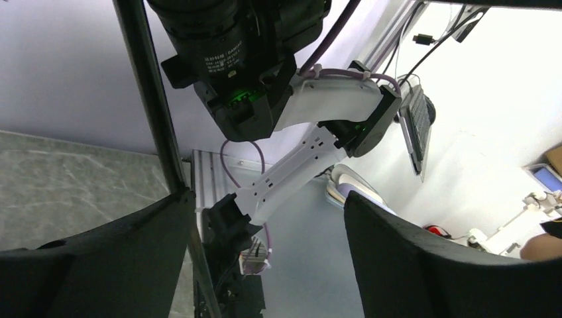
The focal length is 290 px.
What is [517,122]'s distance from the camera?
4.766 ft

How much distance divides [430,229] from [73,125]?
2.25 meters

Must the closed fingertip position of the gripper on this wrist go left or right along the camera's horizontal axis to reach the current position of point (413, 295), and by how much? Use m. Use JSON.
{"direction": "right", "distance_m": 0.040}

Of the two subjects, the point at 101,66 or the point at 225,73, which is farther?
the point at 101,66

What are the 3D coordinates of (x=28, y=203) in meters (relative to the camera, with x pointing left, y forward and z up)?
(0.426, 0.479, -0.071)

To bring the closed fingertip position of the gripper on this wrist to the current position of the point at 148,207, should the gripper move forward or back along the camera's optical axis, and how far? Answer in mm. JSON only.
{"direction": "back", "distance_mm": 38}

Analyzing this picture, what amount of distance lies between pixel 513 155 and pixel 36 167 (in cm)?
218.7

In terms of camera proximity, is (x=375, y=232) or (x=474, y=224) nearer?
(x=375, y=232)

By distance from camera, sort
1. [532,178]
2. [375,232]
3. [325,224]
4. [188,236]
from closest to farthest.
[375,232] → [188,236] → [325,224] → [532,178]

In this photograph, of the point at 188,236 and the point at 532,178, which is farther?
the point at 532,178

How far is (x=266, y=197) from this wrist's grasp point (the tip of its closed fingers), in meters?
0.32

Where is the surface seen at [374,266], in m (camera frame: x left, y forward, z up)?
(-0.034, 0.102, -0.038)

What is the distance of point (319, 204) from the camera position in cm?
82.7

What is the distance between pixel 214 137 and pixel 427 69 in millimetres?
806

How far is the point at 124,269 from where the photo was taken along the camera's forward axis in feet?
0.28

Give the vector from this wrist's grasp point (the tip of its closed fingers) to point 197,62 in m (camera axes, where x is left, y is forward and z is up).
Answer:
(0.054, 0.058, 0.089)

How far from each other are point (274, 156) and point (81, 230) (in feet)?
1.66

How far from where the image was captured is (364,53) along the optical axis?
0.67 metres

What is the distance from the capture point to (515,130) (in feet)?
4.94

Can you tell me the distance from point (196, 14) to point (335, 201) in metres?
0.71

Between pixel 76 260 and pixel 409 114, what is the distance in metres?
0.61

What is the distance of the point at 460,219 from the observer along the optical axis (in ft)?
7.12

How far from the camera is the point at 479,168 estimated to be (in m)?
1.69

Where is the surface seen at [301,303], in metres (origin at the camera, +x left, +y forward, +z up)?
(-0.042, 0.575, -0.287)

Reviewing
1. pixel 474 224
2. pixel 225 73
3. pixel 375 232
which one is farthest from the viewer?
pixel 474 224

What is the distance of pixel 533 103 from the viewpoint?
1369mm

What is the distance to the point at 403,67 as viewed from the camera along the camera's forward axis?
2.248ft
